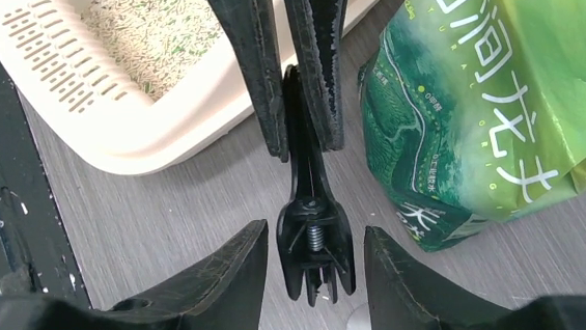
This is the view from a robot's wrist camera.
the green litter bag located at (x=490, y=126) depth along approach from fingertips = 10.8 centimeters
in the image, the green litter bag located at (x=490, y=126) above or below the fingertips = Above
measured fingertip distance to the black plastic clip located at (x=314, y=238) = 1.2 centimeters
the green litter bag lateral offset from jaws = Right 10.6 centimeters
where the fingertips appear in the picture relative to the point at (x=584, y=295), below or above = Above
